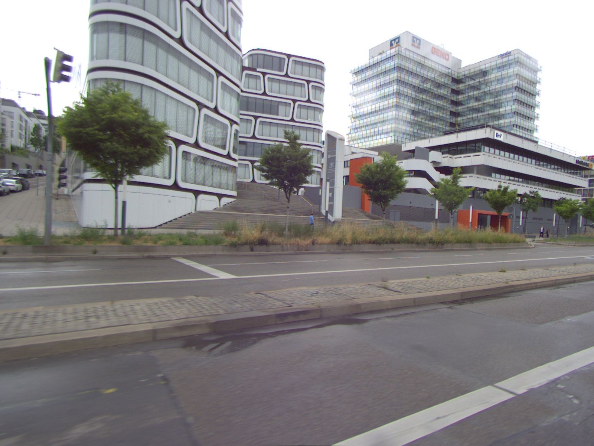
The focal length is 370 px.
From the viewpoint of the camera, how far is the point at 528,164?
238ft

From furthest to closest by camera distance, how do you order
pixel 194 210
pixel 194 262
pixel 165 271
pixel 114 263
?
pixel 194 210
pixel 194 262
pixel 114 263
pixel 165 271

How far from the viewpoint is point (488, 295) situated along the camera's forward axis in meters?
8.33

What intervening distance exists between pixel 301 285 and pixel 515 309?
164 inches

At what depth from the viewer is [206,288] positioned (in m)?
8.05

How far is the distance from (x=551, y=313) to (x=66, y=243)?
51.5 feet

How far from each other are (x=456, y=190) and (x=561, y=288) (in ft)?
70.0

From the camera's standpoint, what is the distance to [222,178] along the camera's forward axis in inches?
1381

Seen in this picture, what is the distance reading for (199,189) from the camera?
3167cm

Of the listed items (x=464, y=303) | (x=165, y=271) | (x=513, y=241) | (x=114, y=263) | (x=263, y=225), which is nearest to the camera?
(x=464, y=303)

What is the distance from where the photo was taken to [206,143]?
105 ft

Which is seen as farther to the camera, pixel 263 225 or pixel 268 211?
pixel 268 211

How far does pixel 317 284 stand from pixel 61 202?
4028cm

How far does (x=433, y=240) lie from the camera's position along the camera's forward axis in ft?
84.9

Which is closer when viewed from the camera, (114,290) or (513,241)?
(114,290)

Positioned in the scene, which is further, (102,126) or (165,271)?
(102,126)

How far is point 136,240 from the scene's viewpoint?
16183 mm

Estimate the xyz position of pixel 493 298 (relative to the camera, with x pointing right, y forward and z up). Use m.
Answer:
(4.35, 7.96, -1.60)

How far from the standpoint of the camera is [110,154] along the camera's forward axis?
15.4m

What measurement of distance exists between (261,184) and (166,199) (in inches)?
1195

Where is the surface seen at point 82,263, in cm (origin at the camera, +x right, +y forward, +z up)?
(-711, 1232, -128)

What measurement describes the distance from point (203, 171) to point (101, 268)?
21839mm

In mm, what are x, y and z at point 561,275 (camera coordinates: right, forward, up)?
(7770, 10534, -1499)
